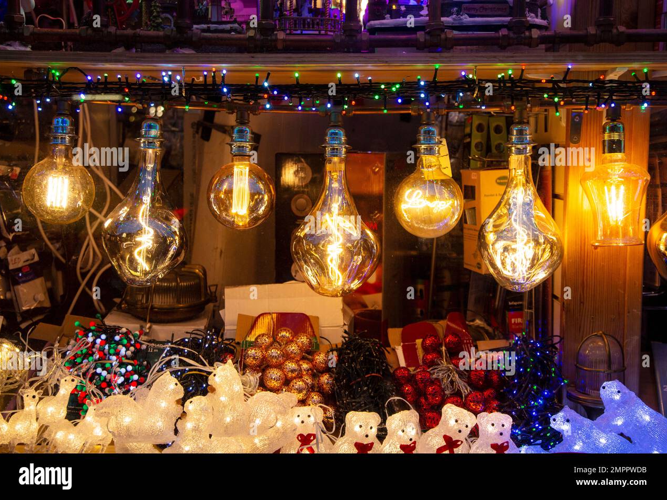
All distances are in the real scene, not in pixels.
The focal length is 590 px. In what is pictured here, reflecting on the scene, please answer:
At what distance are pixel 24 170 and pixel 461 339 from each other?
2.27m

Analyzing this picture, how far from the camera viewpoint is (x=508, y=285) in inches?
64.2

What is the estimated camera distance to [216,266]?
297cm

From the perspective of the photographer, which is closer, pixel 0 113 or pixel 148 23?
pixel 148 23

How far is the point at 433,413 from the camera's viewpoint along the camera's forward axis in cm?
201

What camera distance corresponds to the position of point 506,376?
2.09m

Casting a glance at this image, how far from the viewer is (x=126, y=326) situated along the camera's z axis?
2598 mm

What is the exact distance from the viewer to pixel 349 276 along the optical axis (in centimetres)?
160

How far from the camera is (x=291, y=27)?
7.11ft

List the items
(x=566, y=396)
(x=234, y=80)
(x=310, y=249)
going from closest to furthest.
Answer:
(x=310, y=249) → (x=234, y=80) → (x=566, y=396)

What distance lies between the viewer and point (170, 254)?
1.64 metres

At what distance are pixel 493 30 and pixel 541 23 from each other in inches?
7.4

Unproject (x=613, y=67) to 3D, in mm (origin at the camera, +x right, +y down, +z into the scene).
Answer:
(829, -540, 1736)

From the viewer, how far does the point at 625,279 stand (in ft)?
7.28

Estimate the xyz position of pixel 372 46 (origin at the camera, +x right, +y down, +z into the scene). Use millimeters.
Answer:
(122, -641, 1847)

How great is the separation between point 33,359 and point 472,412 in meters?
1.59

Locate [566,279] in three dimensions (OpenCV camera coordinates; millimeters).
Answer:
(895, 112, 2253)

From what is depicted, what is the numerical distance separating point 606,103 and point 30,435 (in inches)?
78.5

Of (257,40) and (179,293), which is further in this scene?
(179,293)

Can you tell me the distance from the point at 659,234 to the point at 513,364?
2.20ft

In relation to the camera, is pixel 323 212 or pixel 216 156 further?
pixel 216 156

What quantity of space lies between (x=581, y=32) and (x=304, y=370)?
4.69ft

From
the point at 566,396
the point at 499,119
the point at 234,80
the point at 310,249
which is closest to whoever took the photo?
the point at 310,249
